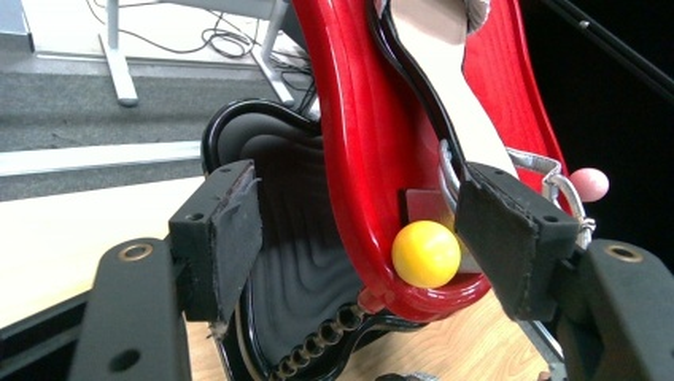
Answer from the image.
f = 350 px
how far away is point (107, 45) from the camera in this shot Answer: 148.0 cm
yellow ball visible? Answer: yep
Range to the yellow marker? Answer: This image doesn't seem to have a yellow marker in it.
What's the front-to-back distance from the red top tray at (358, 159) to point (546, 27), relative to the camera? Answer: 95.0 cm
